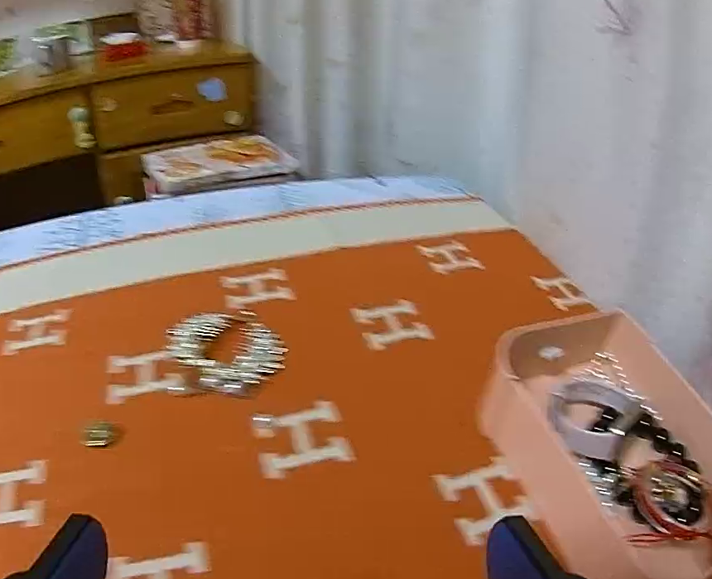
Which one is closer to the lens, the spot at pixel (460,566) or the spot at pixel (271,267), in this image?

The spot at pixel (460,566)

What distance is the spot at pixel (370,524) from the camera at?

23.3 cm

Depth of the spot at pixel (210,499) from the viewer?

23.4 cm

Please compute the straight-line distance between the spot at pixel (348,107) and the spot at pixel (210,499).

69.0 cm

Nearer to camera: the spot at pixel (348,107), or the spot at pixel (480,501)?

The spot at pixel (480,501)

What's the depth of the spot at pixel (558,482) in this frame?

22.8 cm

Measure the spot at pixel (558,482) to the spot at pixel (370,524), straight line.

9.8 cm

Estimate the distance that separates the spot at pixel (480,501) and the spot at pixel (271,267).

25.1 cm

